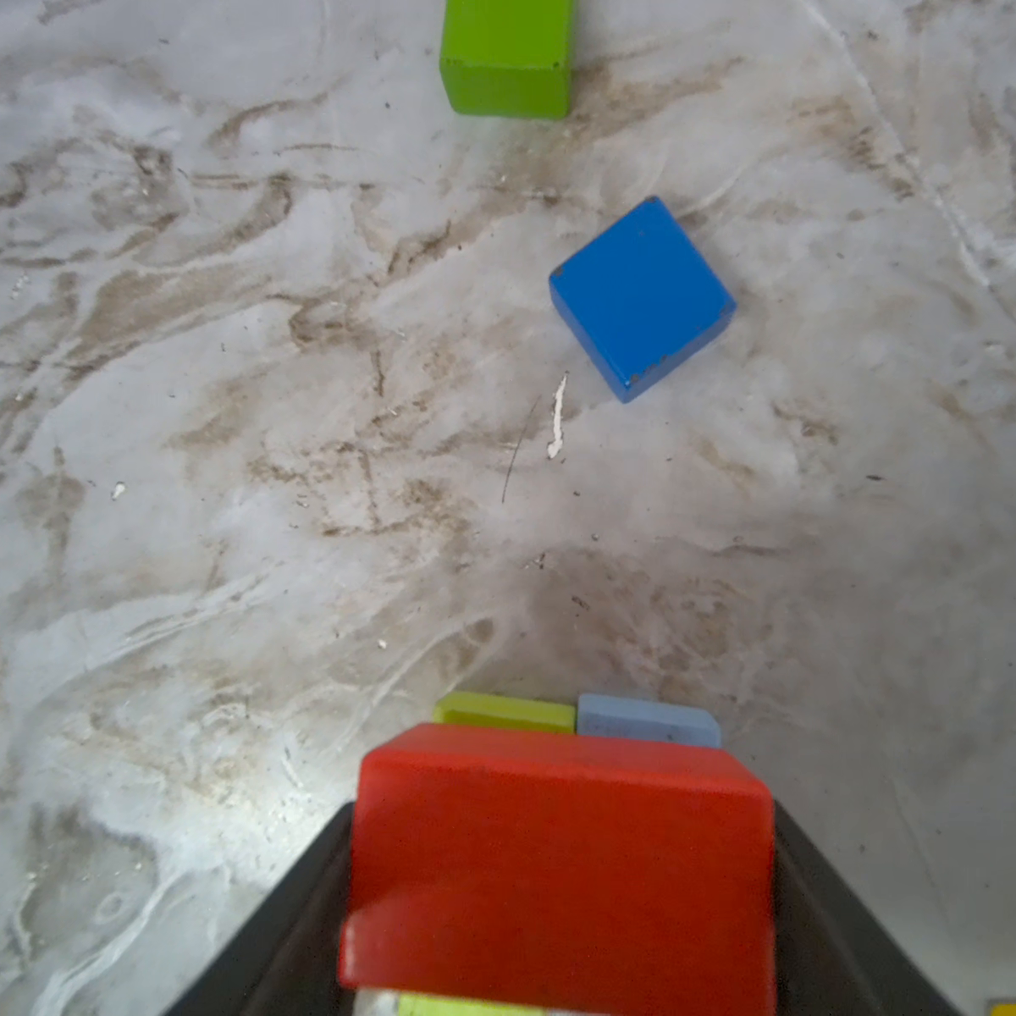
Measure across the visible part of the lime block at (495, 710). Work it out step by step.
Actual span ≈ 3.1 cm
Endpoints: (436, 705), (575, 719)
Span in the image = sqrt((575 - 436)^2 + (719 - 705)^2) = 140 px
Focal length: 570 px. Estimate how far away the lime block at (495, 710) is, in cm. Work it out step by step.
Depth = focal length * actual span / span in the image = 570 * 3.1 / 140 = 12.6 cm
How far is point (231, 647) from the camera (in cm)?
13.7
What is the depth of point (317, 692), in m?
0.135
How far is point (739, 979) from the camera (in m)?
0.076
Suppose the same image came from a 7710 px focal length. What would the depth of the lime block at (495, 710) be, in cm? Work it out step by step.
Depth = focal length * actual span / span in the image = 7710 * 3.1 / 140 = 170.7 cm
